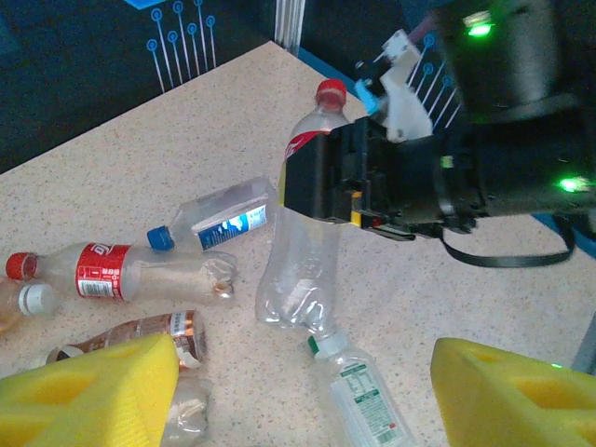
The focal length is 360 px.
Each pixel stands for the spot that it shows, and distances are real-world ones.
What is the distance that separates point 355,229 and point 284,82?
0.32 metres

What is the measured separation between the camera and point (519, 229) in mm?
536

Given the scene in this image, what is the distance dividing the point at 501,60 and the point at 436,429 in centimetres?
37.3

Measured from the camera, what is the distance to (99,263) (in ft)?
1.23

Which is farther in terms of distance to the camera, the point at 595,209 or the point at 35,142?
the point at 35,142

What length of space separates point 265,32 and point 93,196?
17.60 inches

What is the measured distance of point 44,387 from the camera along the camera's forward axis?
0.223ft

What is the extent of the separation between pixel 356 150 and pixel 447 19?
0.288 feet

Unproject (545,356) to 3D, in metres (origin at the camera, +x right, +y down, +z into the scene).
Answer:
(0.301, 0.162, 0.437)

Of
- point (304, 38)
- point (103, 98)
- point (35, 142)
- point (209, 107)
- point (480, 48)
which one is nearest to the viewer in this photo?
point (480, 48)

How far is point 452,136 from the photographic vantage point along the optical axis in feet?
0.69

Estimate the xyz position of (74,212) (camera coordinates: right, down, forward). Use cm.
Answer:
(-29.3, -1.3, 47.2)

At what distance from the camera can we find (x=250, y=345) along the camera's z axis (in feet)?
1.34

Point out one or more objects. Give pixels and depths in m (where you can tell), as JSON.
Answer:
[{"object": "clear Coke bottle", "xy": [303, 251]}, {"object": "green-capped bottle", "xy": [358, 400], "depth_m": 0.330}, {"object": "blue-capped bottle", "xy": [219, 219], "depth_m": 0.430}]

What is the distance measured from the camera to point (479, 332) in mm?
443

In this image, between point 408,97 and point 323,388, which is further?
point 323,388

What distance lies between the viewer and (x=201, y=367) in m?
0.39

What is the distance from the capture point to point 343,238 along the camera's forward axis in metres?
0.49
